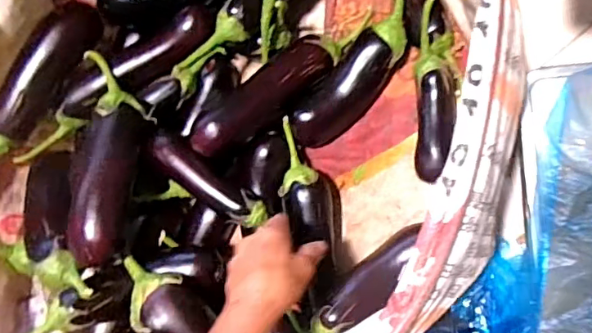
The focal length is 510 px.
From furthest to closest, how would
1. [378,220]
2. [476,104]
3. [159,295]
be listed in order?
1. [378,220]
2. [159,295]
3. [476,104]

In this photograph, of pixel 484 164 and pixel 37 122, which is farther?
pixel 37 122

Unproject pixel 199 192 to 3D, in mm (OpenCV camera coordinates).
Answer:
(-101, 28, 589)

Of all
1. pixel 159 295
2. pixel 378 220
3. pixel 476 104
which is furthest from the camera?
pixel 378 220

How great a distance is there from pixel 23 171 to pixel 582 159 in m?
0.629

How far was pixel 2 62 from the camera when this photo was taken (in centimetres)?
62.9

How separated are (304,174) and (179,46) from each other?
220 mm

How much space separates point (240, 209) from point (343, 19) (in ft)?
0.919

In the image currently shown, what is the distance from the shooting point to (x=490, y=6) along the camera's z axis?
36.5cm

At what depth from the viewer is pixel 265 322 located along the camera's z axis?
41.1cm

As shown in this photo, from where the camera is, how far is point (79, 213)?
0.552 m

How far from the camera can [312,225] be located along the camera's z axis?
0.590 m

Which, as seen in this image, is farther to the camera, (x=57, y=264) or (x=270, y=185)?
(x=270, y=185)

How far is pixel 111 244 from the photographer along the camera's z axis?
56.2 cm

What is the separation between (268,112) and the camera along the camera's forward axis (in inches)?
23.70

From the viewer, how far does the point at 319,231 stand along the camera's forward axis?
58.9 centimetres

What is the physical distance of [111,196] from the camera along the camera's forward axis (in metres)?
0.577

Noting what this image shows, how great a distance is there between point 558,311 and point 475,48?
0.656 feet

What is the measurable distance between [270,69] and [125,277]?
278mm

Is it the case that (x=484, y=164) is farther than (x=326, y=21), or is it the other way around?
(x=326, y=21)

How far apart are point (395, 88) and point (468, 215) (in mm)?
280

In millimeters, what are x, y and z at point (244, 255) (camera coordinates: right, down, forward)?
(-44, 82, 490)

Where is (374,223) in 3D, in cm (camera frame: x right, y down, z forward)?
(9.8, 7.0, 61.7)
